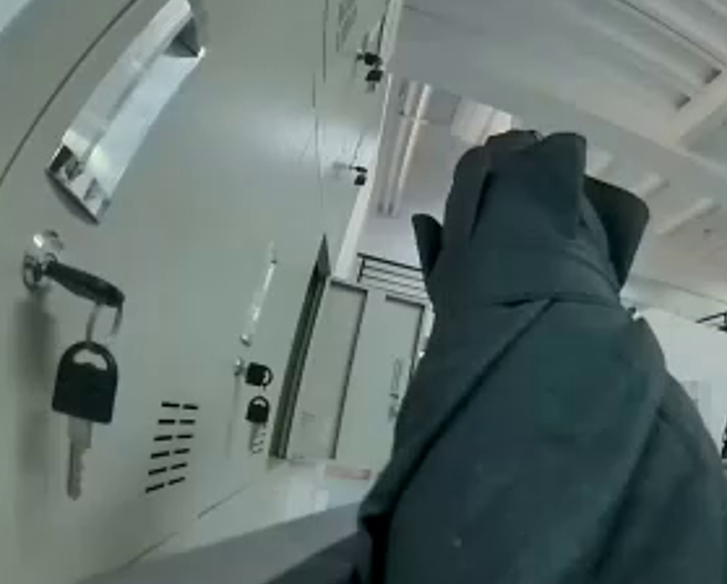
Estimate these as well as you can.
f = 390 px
whats closer to the camera the spot at pixel (694, 126) or the spot at pixel (420, 181)
=> spot at pixel (694, 126)
Can you see whether the spot at pixel (454, 43) or the spot at pixel (358, 275) is farther from the camera?
=> spot at pixel (358, 275)
Which is more close to camera, the spot at pixel (228, 222) or the spot at pixel (616, 134)?
=> spot at pixel (228, 222)
I'm checking: the spot at pixel (644, 157) further than 3 m from the camera? (yes/no)
=> no
Estimate how far the spot at pixel (644, 157) lies from the spot at pixel (358, 275) in the physical scene. In m, please.
=> 5.71
